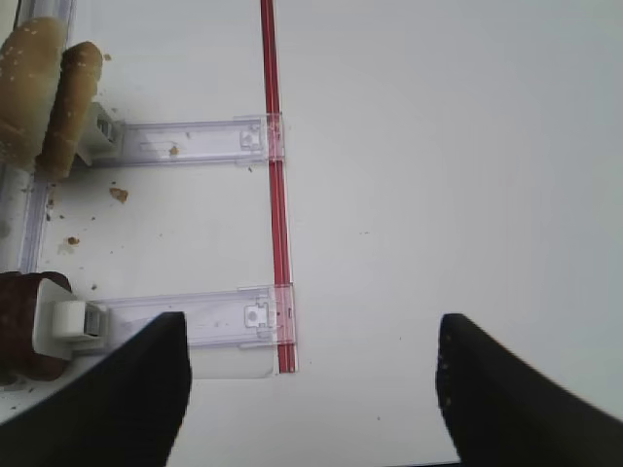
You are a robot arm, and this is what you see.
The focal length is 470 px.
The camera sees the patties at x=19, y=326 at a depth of 24.5 cm.
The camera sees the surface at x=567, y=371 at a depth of 30.4 cm.
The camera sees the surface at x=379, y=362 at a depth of 30.1 cm.
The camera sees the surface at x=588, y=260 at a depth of 33.2 cm.
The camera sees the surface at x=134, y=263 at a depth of 31.7 cm.
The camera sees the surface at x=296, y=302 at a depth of 31.2 cm.
